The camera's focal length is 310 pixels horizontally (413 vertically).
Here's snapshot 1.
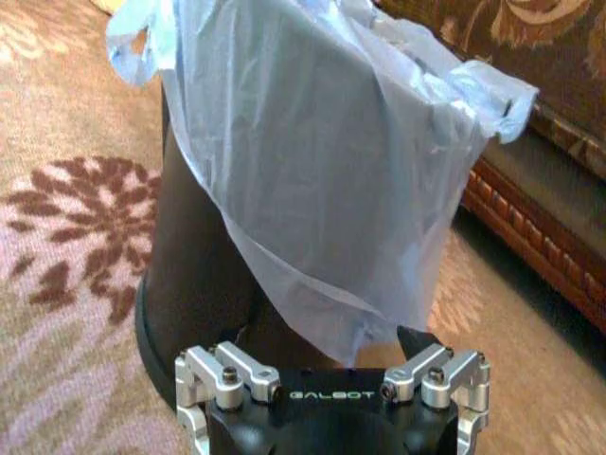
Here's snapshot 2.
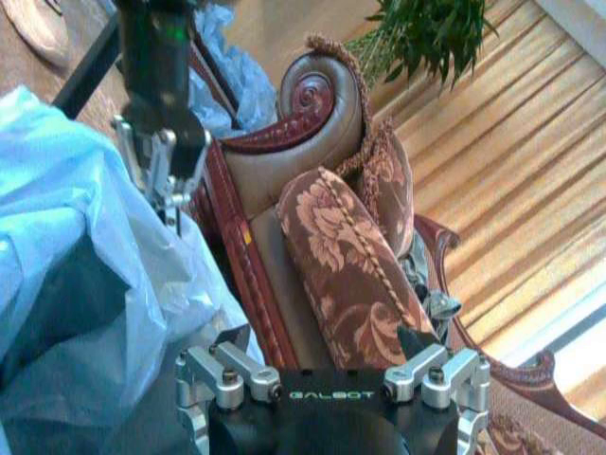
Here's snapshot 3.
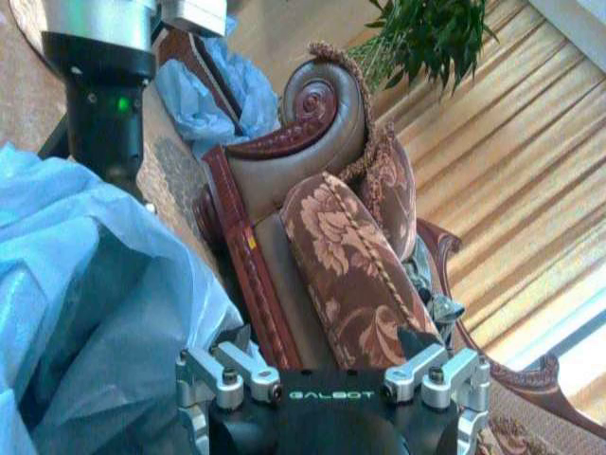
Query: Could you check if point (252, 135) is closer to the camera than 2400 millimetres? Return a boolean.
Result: True
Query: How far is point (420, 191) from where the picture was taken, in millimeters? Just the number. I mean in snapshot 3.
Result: 2322
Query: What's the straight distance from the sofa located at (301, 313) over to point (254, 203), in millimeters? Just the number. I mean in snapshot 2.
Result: 289
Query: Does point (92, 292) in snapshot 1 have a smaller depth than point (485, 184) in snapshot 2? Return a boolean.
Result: True
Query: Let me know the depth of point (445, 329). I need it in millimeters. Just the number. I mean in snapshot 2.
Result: 1166
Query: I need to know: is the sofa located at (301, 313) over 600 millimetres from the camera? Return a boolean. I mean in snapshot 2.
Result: True
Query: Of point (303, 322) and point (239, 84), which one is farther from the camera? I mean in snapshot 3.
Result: point (239, 84)
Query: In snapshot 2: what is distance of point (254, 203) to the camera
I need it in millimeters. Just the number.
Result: 915
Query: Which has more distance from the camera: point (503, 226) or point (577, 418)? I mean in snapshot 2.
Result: point (503, 226)
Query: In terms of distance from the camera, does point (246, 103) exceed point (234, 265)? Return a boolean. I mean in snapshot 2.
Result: True
